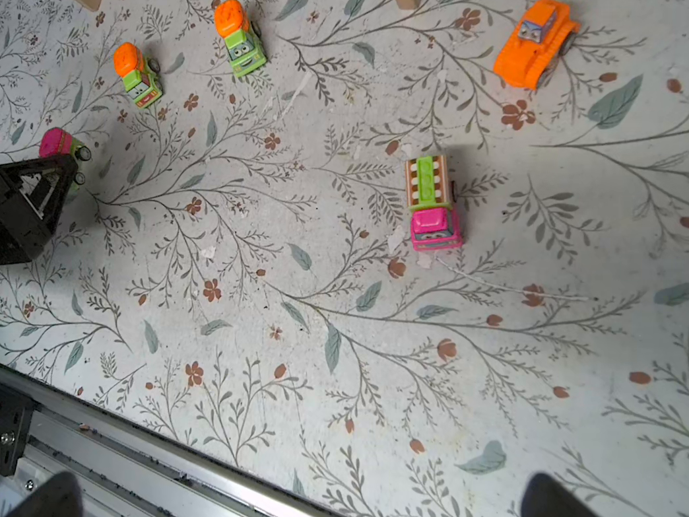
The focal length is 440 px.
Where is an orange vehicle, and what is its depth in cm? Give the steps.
Location: (543, 34)
Edge pixels: (514, 29), (558, 57)
Span in the image = √((558 - 514)² + (57 - 29)²) = 52 px
Real span ≈ 2.9 cm
Depth = focal length × real span / span in the image = 440 × 2.9 / 52 = 24.5 cm
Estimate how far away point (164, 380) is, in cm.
37.0
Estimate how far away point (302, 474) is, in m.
0.299
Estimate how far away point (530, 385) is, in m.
0.247
